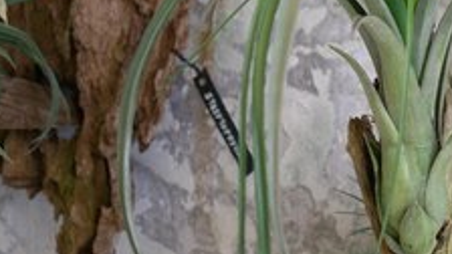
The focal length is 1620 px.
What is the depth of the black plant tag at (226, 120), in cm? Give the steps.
Edges: (194, 66), (250, 174)
Physical span: about 18.4 cm
Span in the image = sqrt((250 - 194)^2 + (174 - 66)^2) = 122 px
Depth = focal length * physical span / span in the image = 1620 * 18.4 / 122 = 244.3 cm
